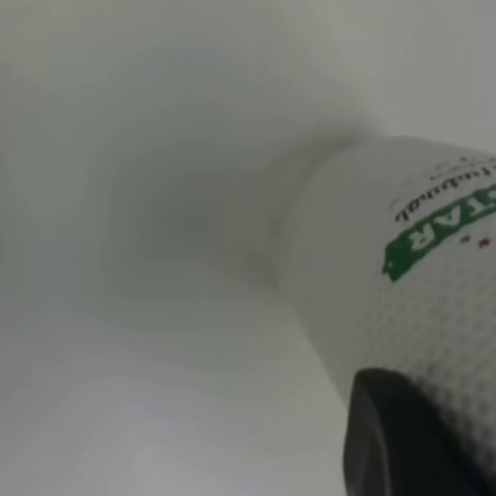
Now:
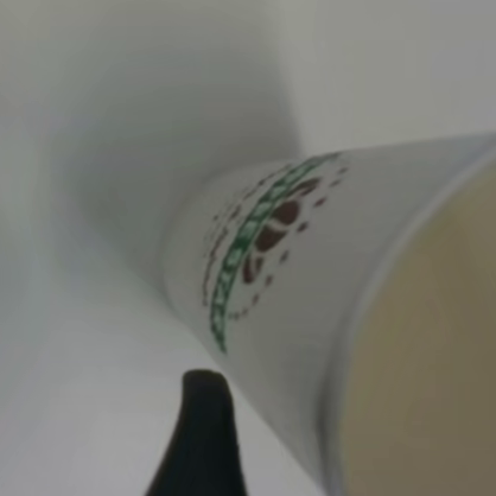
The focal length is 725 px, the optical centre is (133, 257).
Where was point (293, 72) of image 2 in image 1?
[343, 34]
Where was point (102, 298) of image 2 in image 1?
[136, 287]
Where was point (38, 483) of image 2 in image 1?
[69, 490]
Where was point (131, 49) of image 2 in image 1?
[164, 10]
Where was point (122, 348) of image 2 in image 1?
[158, 341]
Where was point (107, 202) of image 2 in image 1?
[140, 181]
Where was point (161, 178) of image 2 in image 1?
[199, 154]
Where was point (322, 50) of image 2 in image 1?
[374, 9]
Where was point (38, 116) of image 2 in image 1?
[63, 87]
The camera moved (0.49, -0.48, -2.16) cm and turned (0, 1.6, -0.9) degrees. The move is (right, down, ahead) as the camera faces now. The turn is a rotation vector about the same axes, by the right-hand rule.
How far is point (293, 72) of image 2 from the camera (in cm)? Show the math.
Match in image 1: (343, 34)
Lens distortion: small
Corrected for the turn = (343, 34) rotated by (0, -1.6, 0.9) degrees = (325, 39)
Parallax in y = 39 - 72 = -33 px
Pixels from centre = 39 - 257 = -218 px
Depth = (focal length · move down - pixels from centre · move ahead) / parallax = (725 · (-0.48) - (-218) · (-2.16)) / (-33) = (-348 - 470.88) / (-33) = -818.88 / (-33) = 24.8 cm
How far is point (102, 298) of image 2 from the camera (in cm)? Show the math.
Match in image 1: (136, 287)
Lens distortion: small
Corrected for the turn = (136, 287) rotated by (0, -1.6, 0.9) degrees = (115, 287)
Parallax in x = 115 - 102 = 13 px
Pixels from centre = 115 - 133 = -18 px
Depth = (focal length · move right - pixels from centre · move ahead) / parallax = (725 · 0.49 - (-18) · (-2.16)) / 13 = (355.25 - 38.88) / 13 = 316.37 / 13 = 24.3 cm
